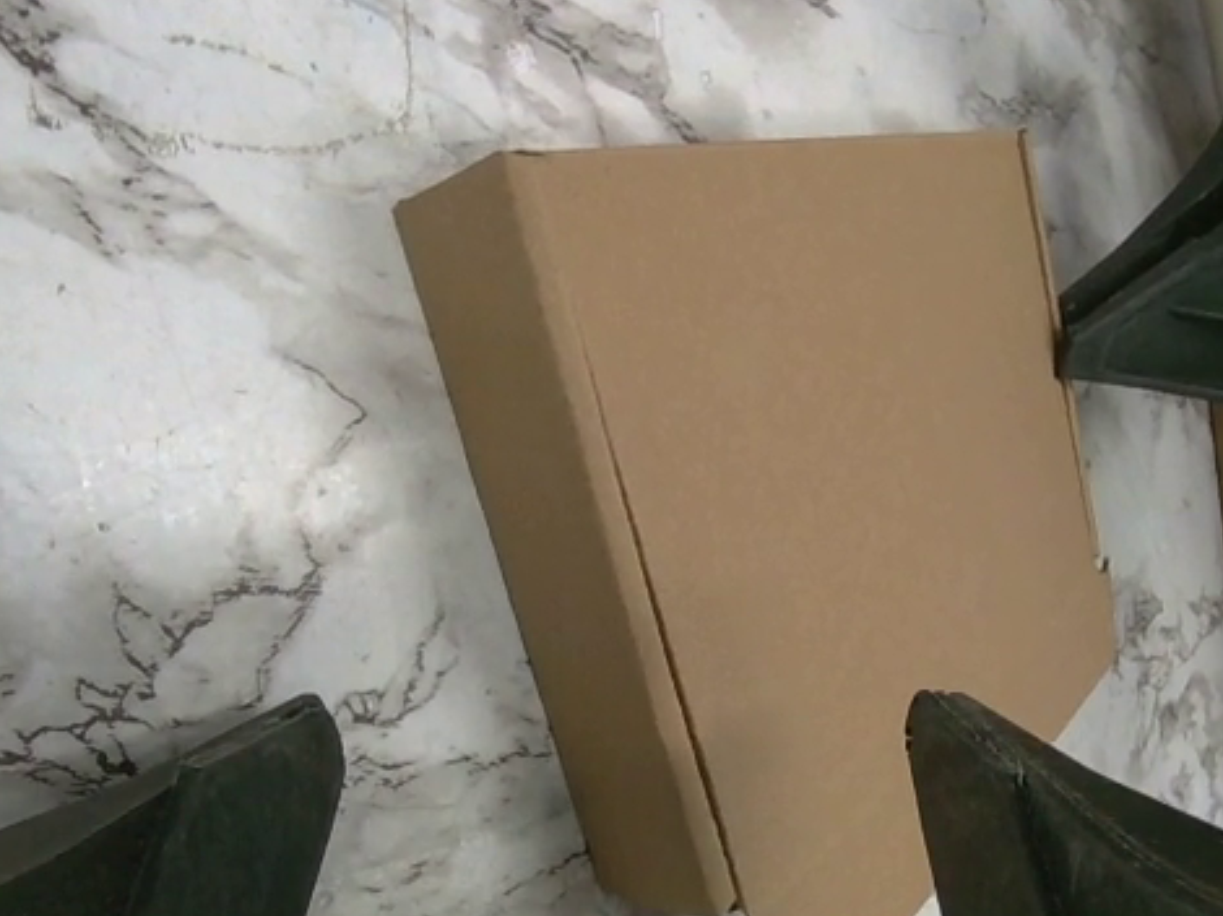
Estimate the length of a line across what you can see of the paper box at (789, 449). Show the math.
True size ≈ 16.2 cm
Edge pixels: (698, 146), (925, 901)
Apparent size = sqrt((925 - 698)^2 + (901 - 146)^2) = 788 px
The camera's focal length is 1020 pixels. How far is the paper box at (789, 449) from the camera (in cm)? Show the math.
Distance from the camera = focal length * true size / apparent size = 1020 * 16.2 / 788 = 21.0 cm
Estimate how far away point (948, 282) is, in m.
0.250
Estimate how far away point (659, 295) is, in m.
0.172
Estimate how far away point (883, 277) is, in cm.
22.7
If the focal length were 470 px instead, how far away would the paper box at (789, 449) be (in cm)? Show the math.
Distance from the camera = focal length * true size / apparent size = 470 * 16.2 / 788 = 9.7 cm
